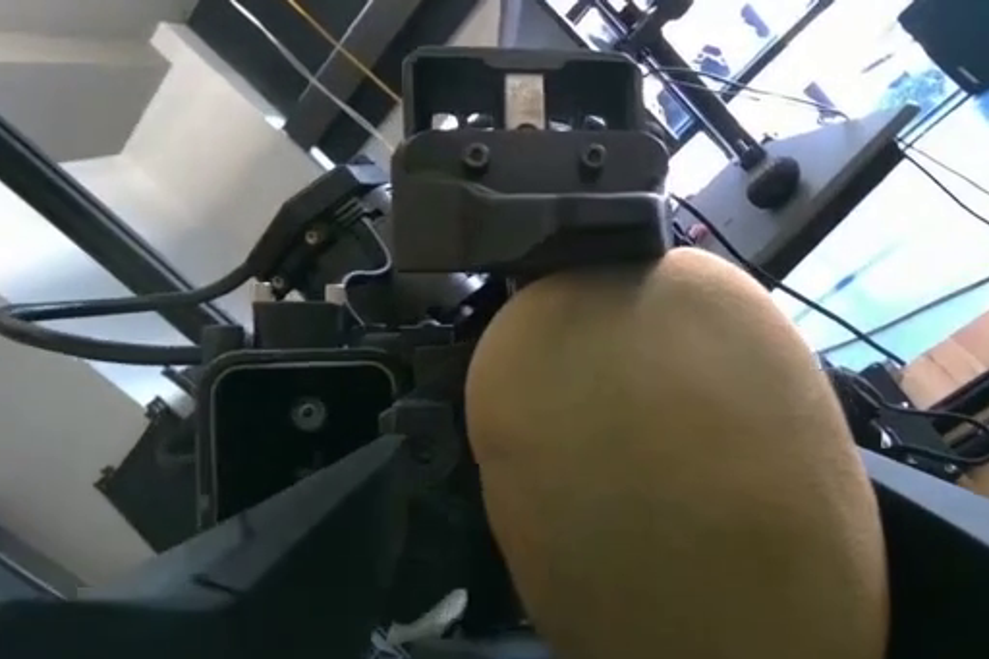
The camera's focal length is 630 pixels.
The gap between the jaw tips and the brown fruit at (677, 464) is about 4 cm.
